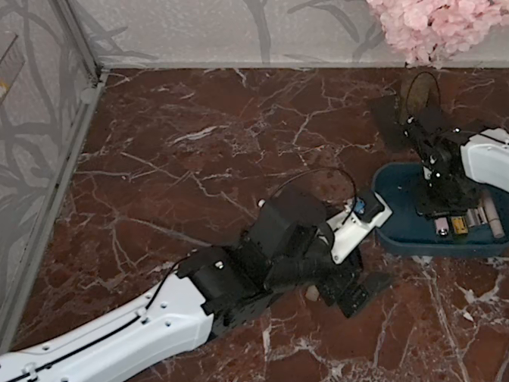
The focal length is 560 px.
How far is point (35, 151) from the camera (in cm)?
106.7
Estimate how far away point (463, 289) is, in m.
0.910
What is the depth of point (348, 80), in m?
1.216
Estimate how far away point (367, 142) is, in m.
1.104
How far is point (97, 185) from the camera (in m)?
1.045
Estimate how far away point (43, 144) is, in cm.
108.7
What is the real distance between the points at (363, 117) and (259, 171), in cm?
24.2
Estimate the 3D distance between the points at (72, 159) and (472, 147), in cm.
81.5
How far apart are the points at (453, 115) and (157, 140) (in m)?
0.600
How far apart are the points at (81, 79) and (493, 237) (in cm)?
92.8
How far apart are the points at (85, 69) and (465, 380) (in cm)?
98.5
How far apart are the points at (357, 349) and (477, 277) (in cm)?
23.2
